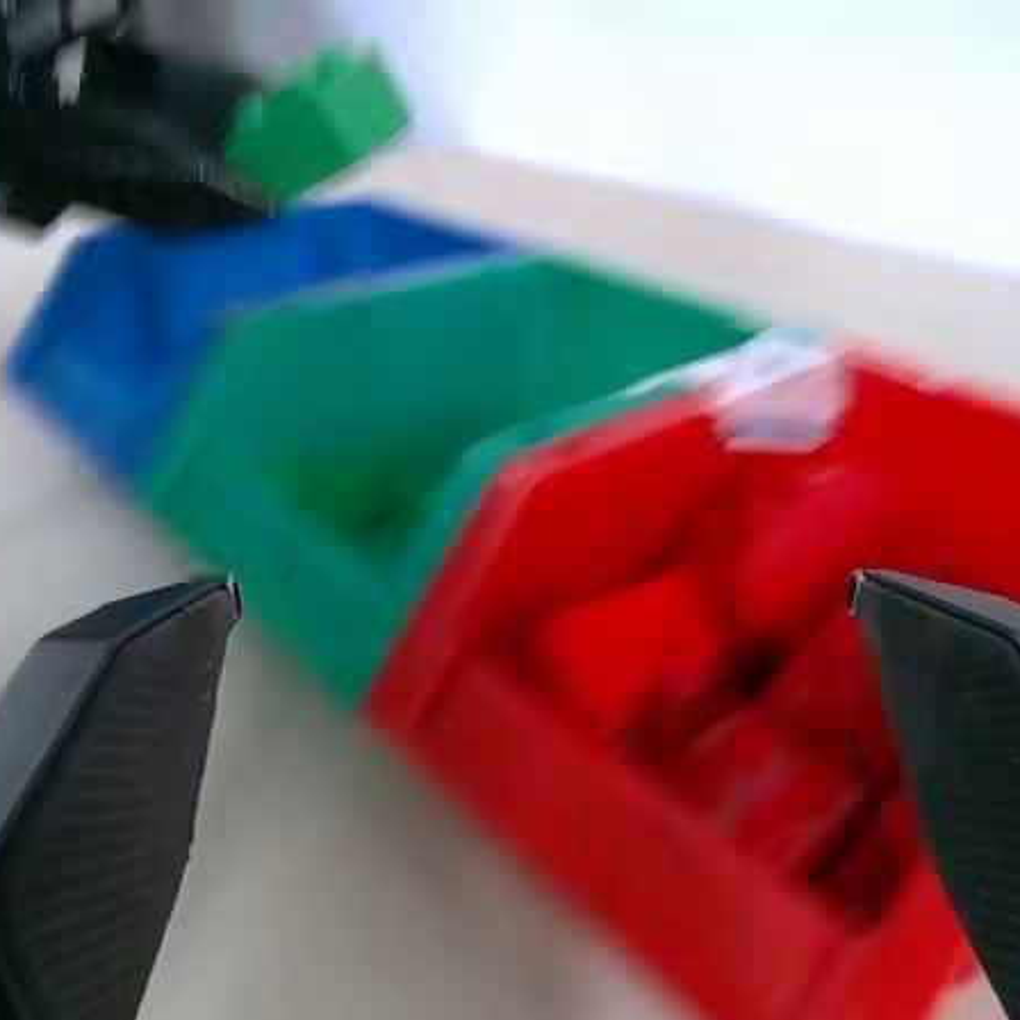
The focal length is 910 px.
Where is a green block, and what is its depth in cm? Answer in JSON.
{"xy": [338, 108], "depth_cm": 21.8}
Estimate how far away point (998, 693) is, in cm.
7.5
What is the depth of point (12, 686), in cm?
6.9
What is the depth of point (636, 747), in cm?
19.3
